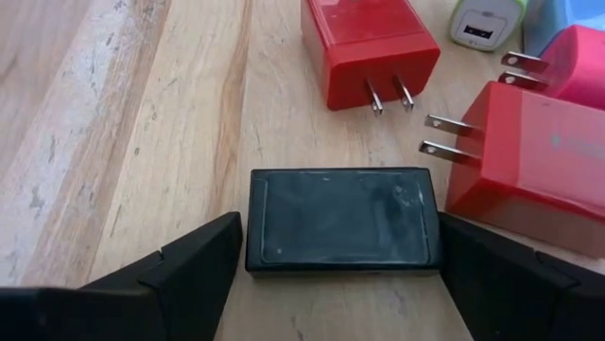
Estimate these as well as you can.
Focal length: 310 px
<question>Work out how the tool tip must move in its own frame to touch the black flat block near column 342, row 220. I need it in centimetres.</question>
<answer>0 right, 1 up, 1 back</answer>
